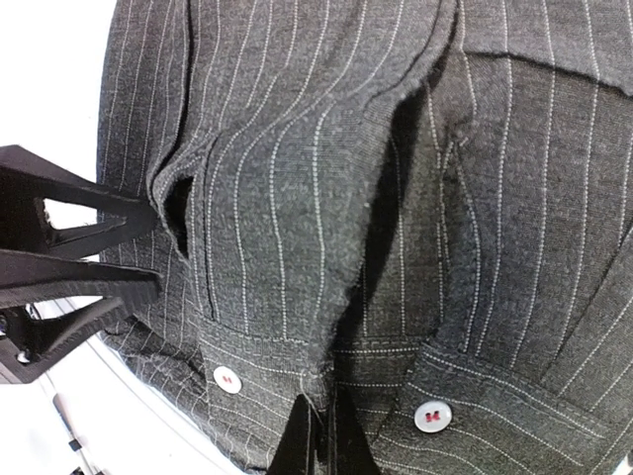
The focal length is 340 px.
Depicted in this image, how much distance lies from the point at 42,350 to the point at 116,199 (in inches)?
2.83

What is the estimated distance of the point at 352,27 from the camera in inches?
3.32

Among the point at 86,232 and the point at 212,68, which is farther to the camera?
the point at 86,232

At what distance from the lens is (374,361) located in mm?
95

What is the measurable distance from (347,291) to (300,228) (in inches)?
0.81

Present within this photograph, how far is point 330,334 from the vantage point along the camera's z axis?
9.0 cm

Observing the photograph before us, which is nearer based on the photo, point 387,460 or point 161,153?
point 387,460

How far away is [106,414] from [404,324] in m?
0.395

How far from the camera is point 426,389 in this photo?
8.7 cm

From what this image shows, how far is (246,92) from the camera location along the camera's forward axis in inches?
4.25

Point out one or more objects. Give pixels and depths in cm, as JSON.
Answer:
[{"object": "black shirt", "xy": [298, 198], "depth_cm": 8.3}]

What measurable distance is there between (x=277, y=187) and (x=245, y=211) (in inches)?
0.46

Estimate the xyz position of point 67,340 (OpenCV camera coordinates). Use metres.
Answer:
(-0.093, 0.041, 0.105)

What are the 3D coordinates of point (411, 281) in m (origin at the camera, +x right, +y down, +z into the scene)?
(0.028, 0.013, 0.089)

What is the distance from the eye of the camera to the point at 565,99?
0.061 meters

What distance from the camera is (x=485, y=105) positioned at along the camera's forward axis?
0.071m

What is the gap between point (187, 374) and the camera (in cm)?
16.1

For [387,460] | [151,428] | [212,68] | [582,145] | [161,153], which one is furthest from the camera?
[151,428]
